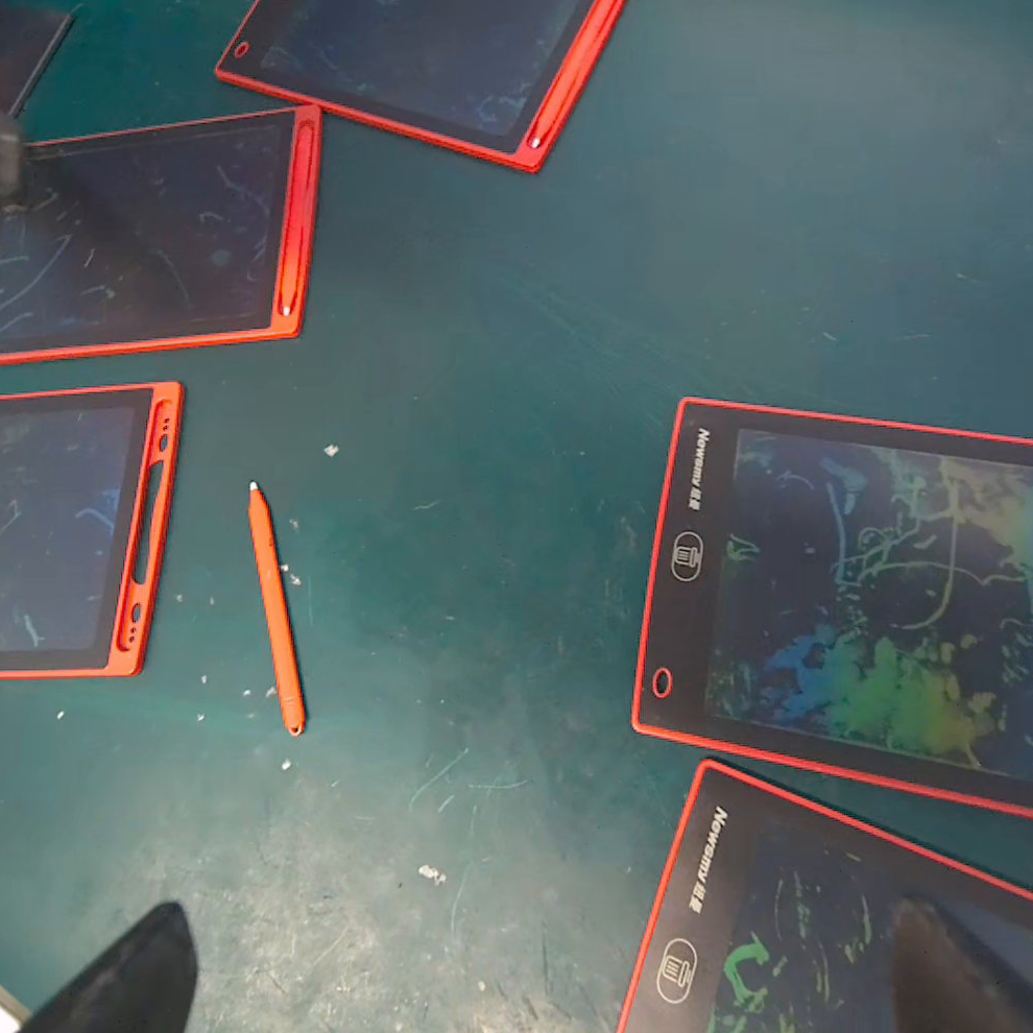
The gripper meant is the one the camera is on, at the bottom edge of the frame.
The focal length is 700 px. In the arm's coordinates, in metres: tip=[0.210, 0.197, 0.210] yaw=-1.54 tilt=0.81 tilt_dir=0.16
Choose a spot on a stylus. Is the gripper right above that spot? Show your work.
Stylus: at (262, 514)
Where the gripper would land: (595, 862)
Error right in the picture: about -0.161 m
Error up in the picture: about 0.147 m
Picture right, in the arm's axes = (cos(yaw), sin(yaw)) = (cos(-1.54), sin(-1.54)) = (0.031, -1.000)
Picture up, in the arm's axes = (-sin(yaw), cos(yaw)) = (1.000, 0.031)
Move = error right * picture right + error up * picture up = -0.161 * (0.031, -1.000) + 0.147 * (1.000, 0.031) = (0.142, 0.166) m
Target = tip + move = (0.210, 0.197) + (0.142, 0.166) = (0.352, 0.363) m
Length of the move = sqrt(0.142^2 + 0.166^2) = 0.218 m
Lined up (within 0.02 m)? 0.218 >= 0.02, so no
